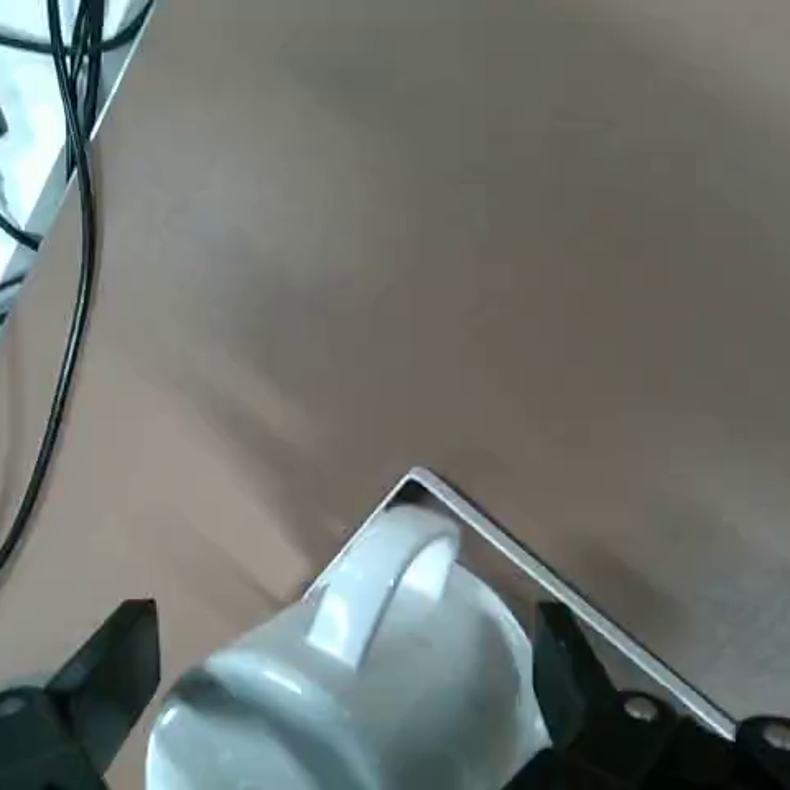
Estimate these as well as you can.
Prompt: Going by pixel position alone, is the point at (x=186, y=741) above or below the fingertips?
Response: below

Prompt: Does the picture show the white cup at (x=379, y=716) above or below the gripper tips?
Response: below

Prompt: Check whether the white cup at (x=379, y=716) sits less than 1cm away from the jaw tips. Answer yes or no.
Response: no

